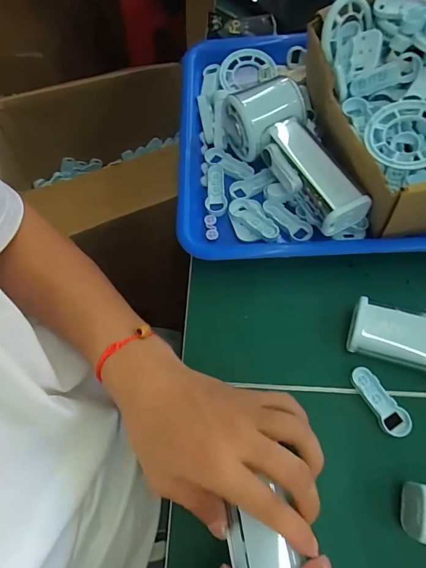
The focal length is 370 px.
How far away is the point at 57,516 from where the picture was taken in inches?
8.78

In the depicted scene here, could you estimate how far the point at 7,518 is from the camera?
0.200 m

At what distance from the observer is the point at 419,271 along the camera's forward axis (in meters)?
0.303

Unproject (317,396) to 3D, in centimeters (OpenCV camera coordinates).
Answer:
(7.7, 8.3, 26.9)

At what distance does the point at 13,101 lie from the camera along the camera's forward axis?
66.4 cm

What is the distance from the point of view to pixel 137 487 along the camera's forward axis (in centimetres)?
27.7

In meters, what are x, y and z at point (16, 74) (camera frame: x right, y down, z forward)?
(-0.507, -0.539, 0.942)

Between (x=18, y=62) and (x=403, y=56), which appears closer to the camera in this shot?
(x=403, y=56)

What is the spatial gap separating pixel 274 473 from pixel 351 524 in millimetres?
89

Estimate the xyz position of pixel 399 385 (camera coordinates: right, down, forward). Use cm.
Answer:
(13.6, 7.3, 26.5)

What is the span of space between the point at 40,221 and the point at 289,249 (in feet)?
0.656

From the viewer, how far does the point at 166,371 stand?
24.3cm

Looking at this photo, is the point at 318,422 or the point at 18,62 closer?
the point at 318,422

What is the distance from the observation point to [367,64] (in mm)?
289

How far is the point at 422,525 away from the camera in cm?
20.6

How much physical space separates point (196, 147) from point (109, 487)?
11.44 inches

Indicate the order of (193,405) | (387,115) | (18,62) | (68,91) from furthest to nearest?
(18,62), (68,91), (387,115), (193,405)

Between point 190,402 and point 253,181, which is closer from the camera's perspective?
point 190,402

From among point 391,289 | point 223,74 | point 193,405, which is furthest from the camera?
point 223,74

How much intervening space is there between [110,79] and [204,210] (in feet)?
1.775

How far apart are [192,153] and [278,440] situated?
9.83 inches

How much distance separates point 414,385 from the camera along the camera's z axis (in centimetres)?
26.4

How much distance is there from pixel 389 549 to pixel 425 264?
0.208 metres
